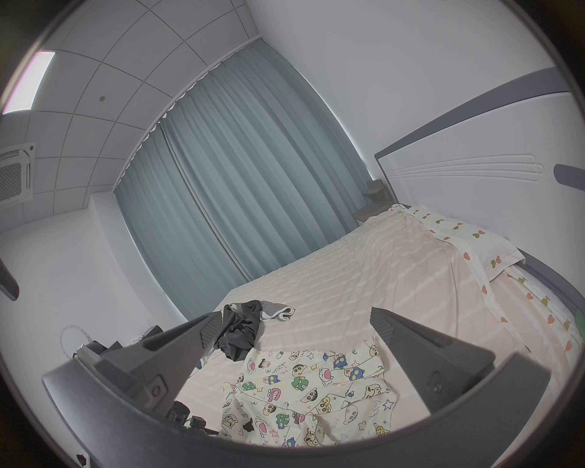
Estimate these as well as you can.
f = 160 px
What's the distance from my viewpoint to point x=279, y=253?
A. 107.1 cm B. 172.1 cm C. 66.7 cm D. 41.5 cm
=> B. 172.1 cm
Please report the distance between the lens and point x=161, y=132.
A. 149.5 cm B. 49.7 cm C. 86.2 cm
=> A. 149.5 cm
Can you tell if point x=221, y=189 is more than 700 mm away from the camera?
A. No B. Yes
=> B. Yes
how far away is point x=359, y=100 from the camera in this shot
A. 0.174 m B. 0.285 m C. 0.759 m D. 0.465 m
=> C. 0.759 m
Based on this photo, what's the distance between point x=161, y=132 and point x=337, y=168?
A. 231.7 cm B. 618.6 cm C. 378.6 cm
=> A. 231.7 cm
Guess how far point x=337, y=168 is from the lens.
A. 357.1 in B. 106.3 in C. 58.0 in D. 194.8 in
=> C. 58.0 in
